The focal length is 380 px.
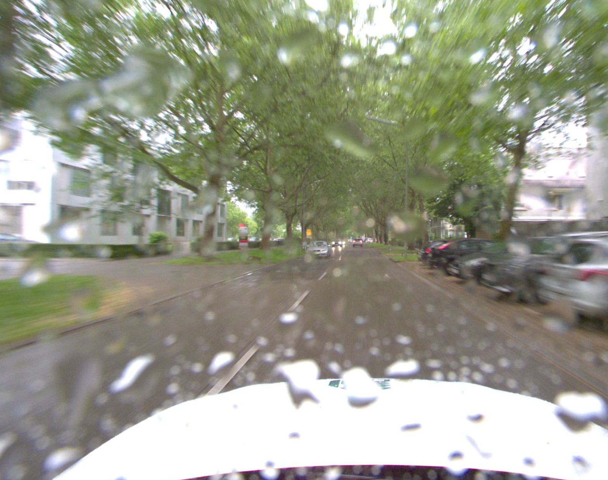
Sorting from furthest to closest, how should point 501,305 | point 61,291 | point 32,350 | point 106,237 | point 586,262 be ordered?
point 106,237 > point 61,291 > point 501,305 > point 32,350 > point 586,262

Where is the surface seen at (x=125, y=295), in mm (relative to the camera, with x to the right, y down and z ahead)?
(-4736, 1482, 11025)

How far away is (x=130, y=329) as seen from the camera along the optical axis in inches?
291

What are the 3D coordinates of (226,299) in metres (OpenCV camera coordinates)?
(-1.96, 1.55, 10.34)

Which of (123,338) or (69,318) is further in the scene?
(69,318)

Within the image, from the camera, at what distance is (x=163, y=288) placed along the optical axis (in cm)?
1274

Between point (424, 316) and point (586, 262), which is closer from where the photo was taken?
point (586, 262)

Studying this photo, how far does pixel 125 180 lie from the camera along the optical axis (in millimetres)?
30637

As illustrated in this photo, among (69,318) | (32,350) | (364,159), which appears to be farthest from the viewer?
(364,159)

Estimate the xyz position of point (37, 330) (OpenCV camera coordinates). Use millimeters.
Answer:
(-4585, 1563, 7360)

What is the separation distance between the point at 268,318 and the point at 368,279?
6.82 m

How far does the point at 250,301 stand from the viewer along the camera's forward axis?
981 cm

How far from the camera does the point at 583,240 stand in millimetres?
5856

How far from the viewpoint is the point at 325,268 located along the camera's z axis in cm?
1908

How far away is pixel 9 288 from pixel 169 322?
19.3 ft

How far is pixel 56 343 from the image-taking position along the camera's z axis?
23.4 ft

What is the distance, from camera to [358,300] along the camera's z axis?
9136 mm

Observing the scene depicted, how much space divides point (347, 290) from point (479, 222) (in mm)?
26226

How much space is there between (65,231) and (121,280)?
2449cm

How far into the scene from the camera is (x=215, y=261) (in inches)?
875

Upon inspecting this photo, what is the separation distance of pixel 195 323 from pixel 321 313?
240 centimetres

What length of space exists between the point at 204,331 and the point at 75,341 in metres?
1.97

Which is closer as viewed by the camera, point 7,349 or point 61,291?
point 7,349
